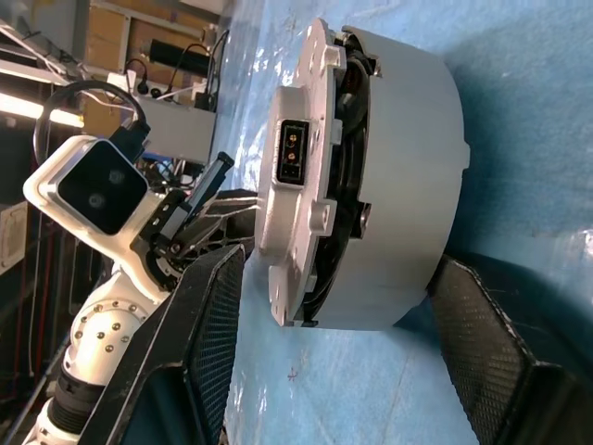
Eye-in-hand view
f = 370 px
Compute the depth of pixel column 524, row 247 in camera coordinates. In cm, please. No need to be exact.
It's 8 centimeters away.
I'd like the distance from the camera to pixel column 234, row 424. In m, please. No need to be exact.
0.27 meters or so.
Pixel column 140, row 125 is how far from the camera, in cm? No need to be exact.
Looks like 22 centimeters.
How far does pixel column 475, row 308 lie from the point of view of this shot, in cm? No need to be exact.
Around 7 centimeters.
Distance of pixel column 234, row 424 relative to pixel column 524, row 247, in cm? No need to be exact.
That's roughly 26 centimeters.
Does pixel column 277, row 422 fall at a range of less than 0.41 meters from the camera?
yep
